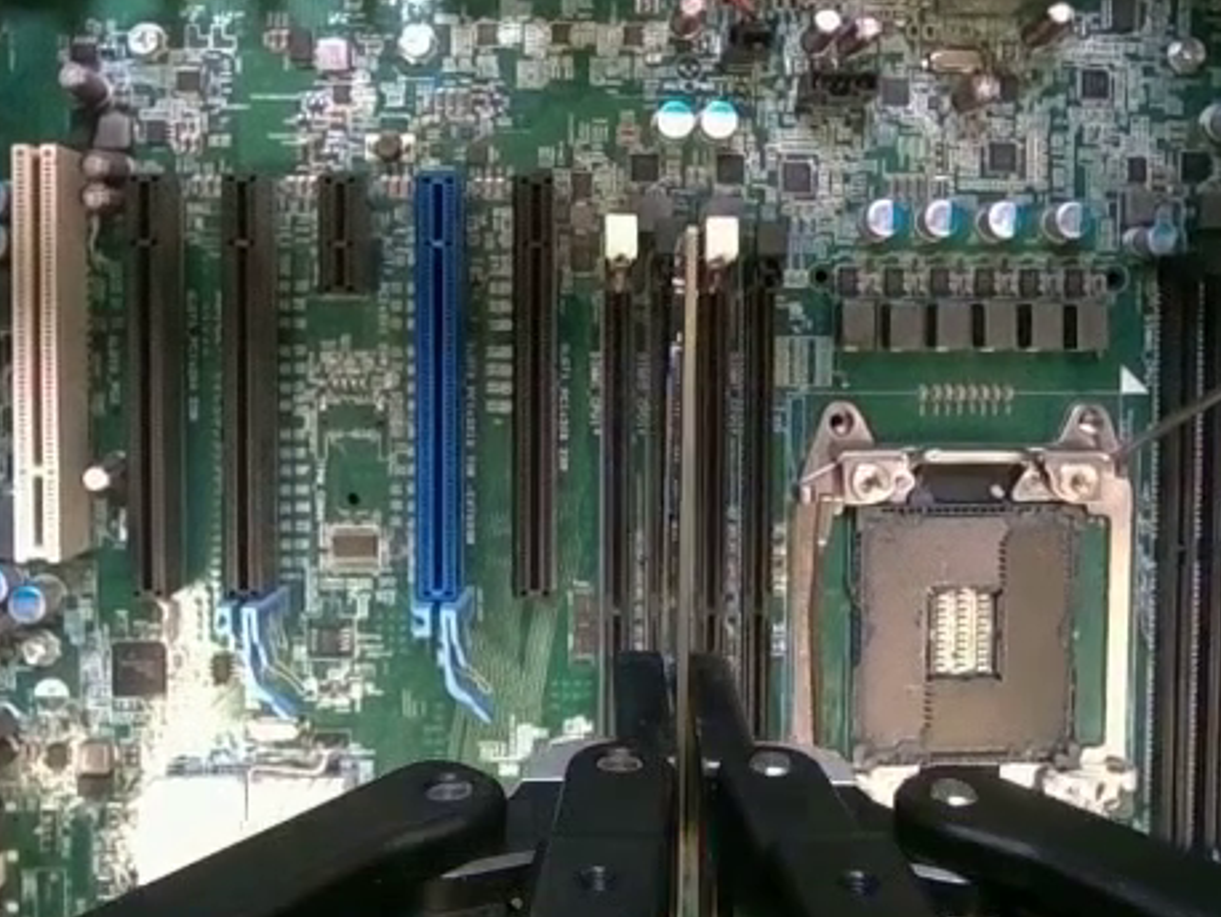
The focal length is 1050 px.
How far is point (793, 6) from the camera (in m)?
0.23
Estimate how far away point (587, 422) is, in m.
0.23
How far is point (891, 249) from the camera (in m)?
0.23
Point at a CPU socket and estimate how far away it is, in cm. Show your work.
Location: (966, 622)
Edges: (790, 586), (1131, 586)
Size in pixels = 1131 − 790 = 341 px
Real size ≈ 7.7 cm
Depth = focal length × real size ÷ size in pixels = 1050 × 7.7 ÷ 341 = 23.7 cm
